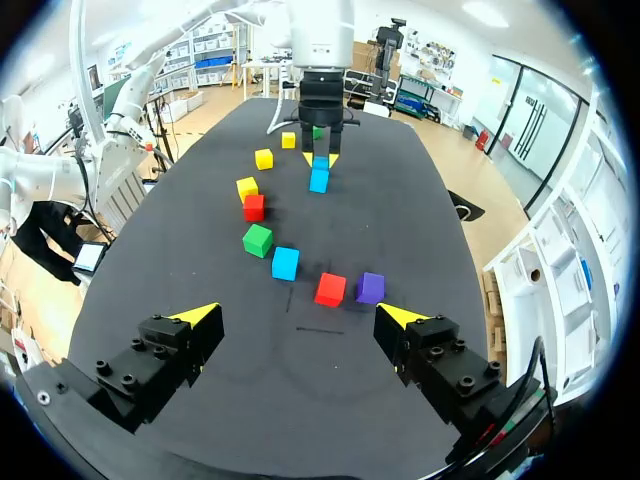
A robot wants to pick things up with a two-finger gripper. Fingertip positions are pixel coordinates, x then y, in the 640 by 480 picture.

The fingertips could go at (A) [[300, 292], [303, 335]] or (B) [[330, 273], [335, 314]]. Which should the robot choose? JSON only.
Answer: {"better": "B", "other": "misses"}

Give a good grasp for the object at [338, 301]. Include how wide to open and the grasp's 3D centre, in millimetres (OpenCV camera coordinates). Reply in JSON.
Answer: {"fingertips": [[309, 287], [348, 298]], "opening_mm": 51, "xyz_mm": [27, 75, 257]}

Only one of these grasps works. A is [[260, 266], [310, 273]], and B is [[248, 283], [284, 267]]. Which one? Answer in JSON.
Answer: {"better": "A", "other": "finger_hits_object"}

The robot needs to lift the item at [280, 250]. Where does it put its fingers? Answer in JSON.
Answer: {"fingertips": [[267, 263], [305, 272]]}

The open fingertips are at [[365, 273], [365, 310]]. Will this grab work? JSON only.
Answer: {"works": true}

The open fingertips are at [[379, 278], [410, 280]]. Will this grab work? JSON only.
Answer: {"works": false, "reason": "finger_hits_object"}

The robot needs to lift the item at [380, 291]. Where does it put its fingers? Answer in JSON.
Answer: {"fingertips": [[349, 289], [385, 292]]}

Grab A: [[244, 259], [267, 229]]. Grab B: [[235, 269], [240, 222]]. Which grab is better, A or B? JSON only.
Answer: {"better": "A", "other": "slips"}

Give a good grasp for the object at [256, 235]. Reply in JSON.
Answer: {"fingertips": [[247, 264], [269, 227]]}

